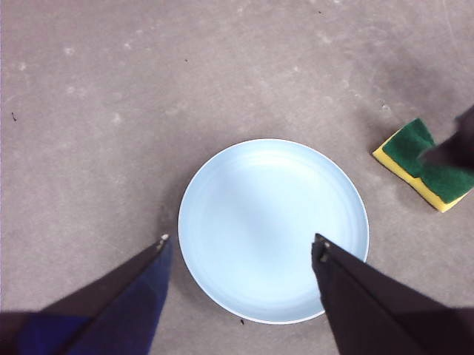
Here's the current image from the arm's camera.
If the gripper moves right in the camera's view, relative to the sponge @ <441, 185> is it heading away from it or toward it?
toward it

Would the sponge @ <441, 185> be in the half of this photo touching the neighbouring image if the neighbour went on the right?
yes

